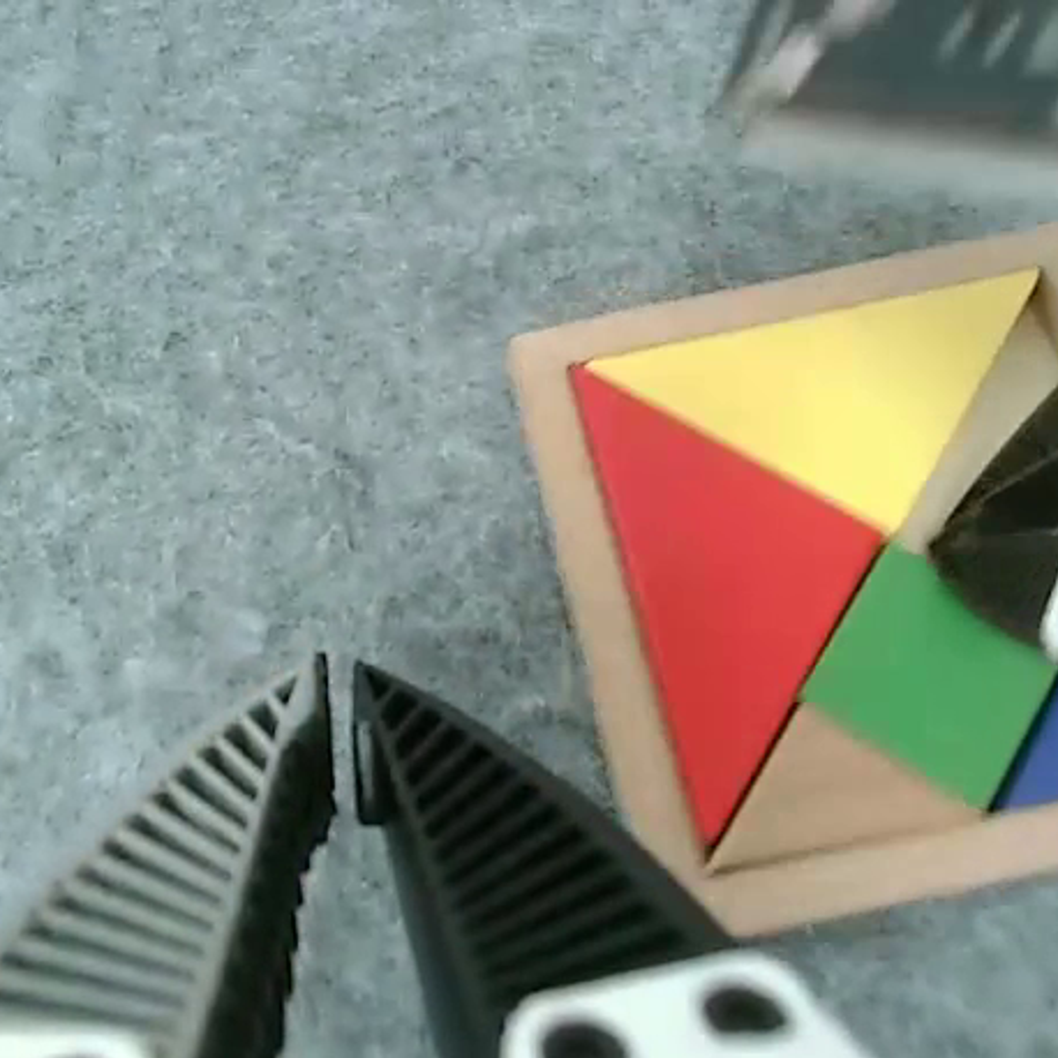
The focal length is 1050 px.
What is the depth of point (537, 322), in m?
0.207
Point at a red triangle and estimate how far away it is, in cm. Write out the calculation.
Location: (740, 564)
Edge pixels: (635, 607), (878, 539)
Span in pixels = √((878 − 635)² + (607 − 539)²) = 252 px
True span ≈ 4.5 cm
Depth = focal length × true span / span in pixels = 1050 × 4.5 / 252 = 18.8 cm
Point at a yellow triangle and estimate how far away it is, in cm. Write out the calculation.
Location: (848, 398)
Edge pixels: (812, 316), (853, 513)
Span in pixels = √((853 − 812)² + (513 − 316)²) = 201 px
True span ≈ 4.0 cm
Depth = focal length × true span / span in pixels = 1050 × 4.0 / 201 = 20.9 cm
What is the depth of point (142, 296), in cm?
21.0
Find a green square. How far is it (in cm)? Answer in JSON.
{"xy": [941, 691], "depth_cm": 18.0}
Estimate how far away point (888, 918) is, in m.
0.172
